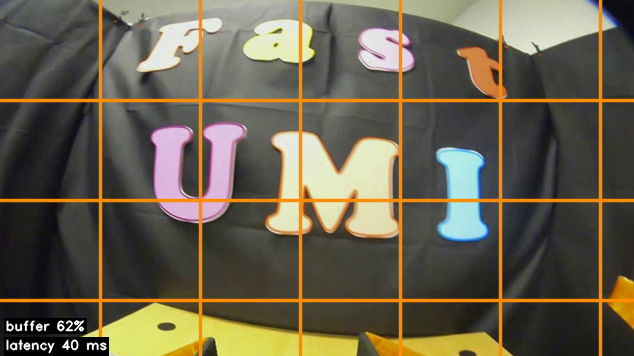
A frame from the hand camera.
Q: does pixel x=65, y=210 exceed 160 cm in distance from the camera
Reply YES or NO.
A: NO
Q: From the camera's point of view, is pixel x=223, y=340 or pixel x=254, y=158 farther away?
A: Pixel x=254, y=158
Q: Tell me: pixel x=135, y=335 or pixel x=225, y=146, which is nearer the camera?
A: Pixel x=135, y=335
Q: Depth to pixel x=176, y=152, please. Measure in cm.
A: Approximately 72.6 cm
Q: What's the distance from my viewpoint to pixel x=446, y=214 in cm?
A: Approximately 71.1 cm
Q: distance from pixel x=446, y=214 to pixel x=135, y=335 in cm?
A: Approximately 90.8 cm
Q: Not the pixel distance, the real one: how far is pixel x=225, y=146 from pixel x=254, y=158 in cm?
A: Approximately 9.1 cm
